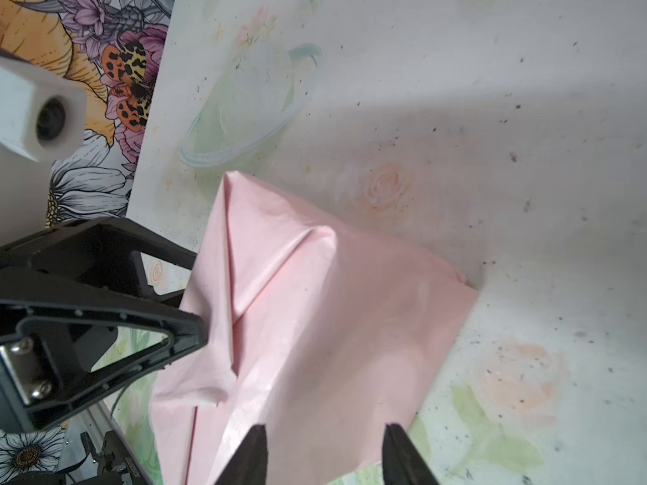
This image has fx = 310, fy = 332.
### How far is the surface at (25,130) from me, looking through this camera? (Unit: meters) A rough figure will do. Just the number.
0.13

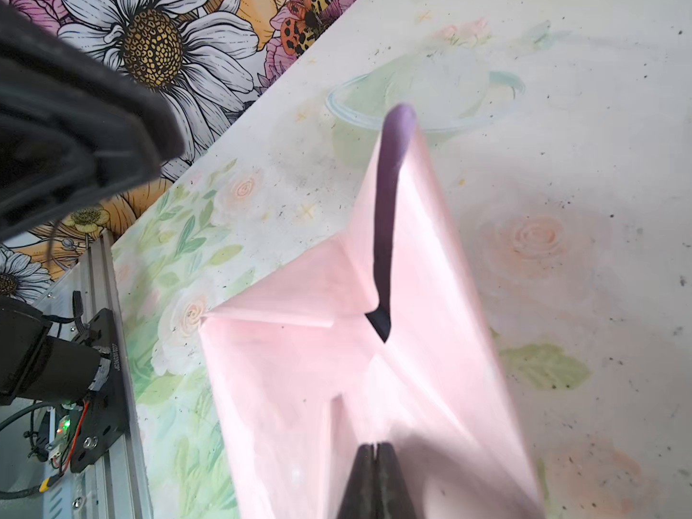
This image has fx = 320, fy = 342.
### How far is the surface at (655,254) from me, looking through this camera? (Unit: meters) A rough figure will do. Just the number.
0.19

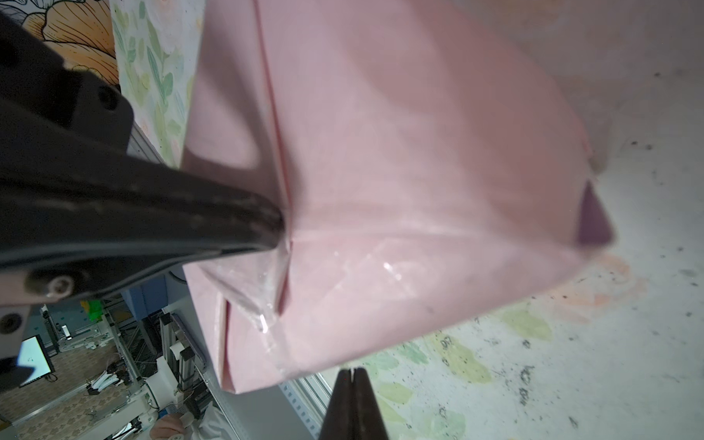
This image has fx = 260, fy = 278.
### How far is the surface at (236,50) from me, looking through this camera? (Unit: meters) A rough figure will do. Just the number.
0.06

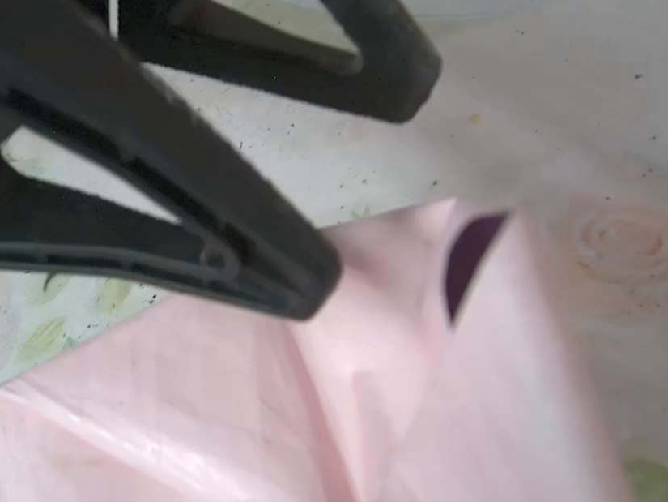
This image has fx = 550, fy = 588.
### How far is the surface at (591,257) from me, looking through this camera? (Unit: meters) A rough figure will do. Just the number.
0.24

